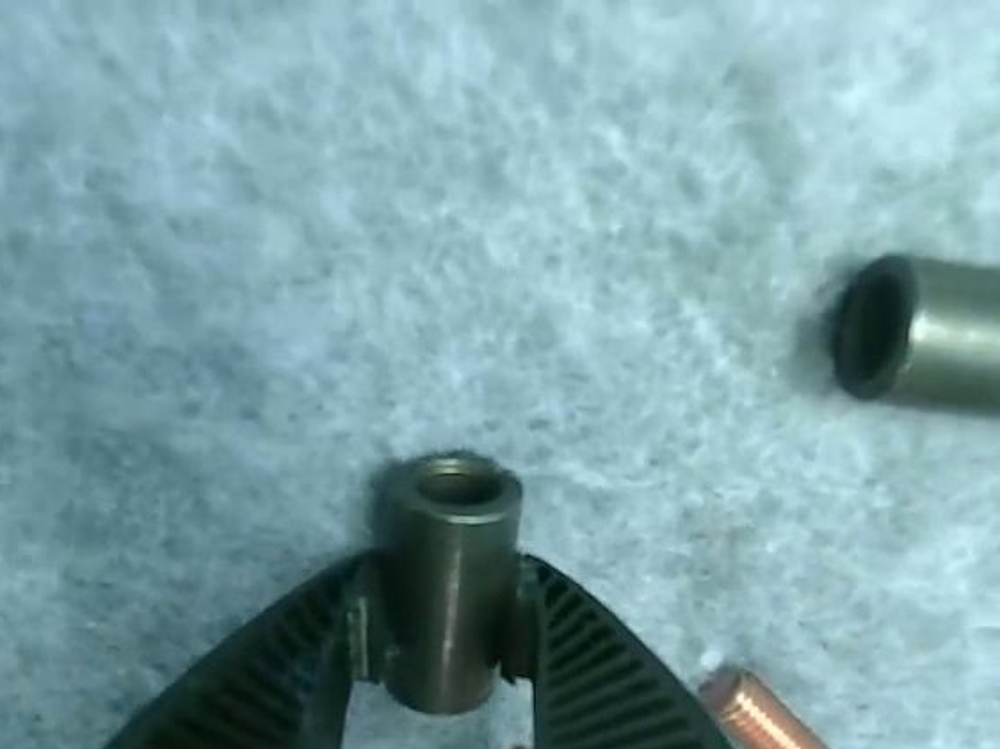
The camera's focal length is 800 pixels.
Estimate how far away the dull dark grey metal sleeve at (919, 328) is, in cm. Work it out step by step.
Actual size ≈ 1.6 cm
Opposite edges: (913, 402), (926, 258)
Apparent size = √((926 − 913)² + (402 − 258)²) = 145 px
Depth = focal length × actual size / apparent size = 800 × 1.6 / 145 = 8.8 cm
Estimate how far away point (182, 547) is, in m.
0.121
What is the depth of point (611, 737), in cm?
8.7
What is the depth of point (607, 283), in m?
0.102
